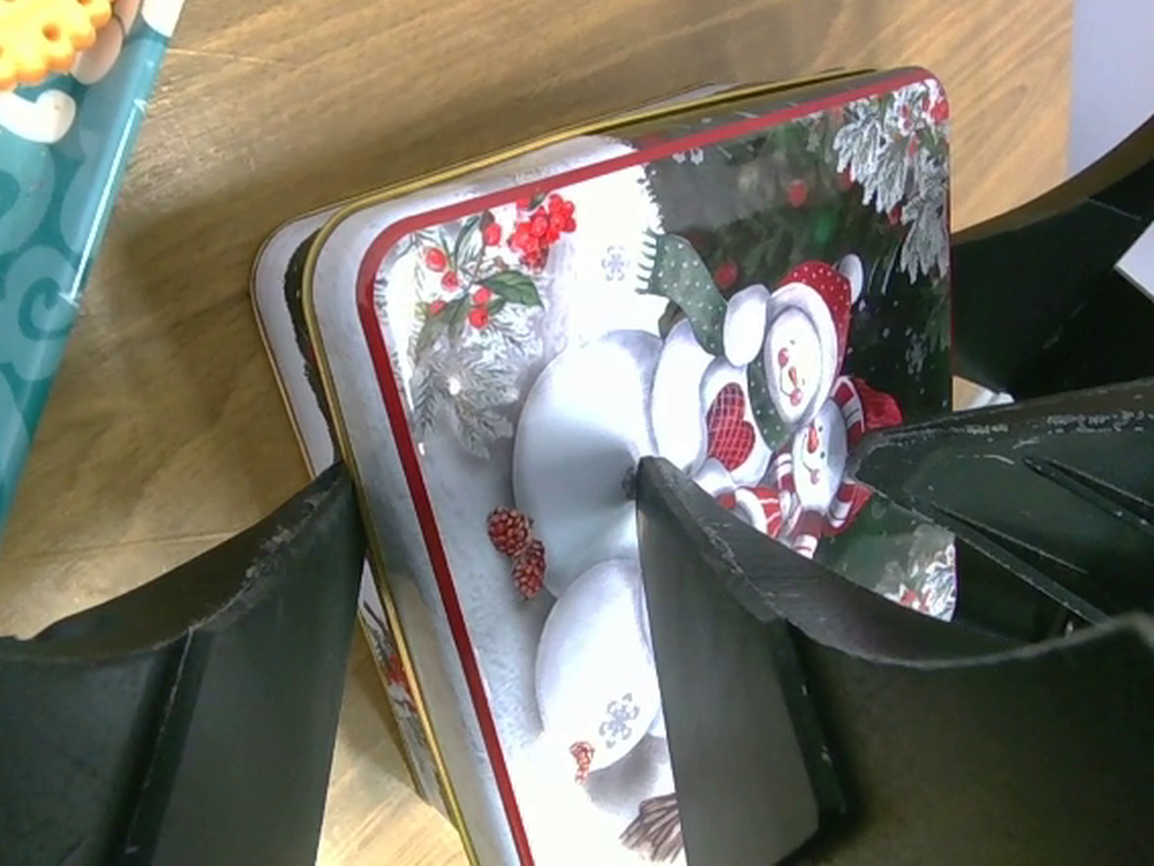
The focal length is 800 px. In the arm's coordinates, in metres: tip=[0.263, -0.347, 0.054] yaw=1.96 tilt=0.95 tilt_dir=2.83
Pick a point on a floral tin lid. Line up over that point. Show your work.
Floral tin lid: at (699, 285)
Going straight down, the gripper lands at: (500, 465)
Error right in the image ≈ 0.031 m
Error up in the image ≈ 0.034 m
Image right, in the arm's axes = (cos(yaw), sin(yaw)) = (cos(1.96), sin(1.96)) = (-0.379, 0.925)
Image up, in the arm's axes = (-sin(yaw), cos(yaw)) = (-0.925, -0.379)
Move = error right × image right + error up × image up = 0.031 × (-0.379, 0.925) + 0.034 × (-0.925, -0.379) = (-0.043, 0.016) m
Target = tip + move = (0.263, -0.347) + (-0.043, 0.016) = (0.220, -0.331) m
Distance to move = √((-0.043)² + 0.016²) = 0.046 m
Already lined up (within 0.02 m)? 0.046 ≥ 0.02, so no
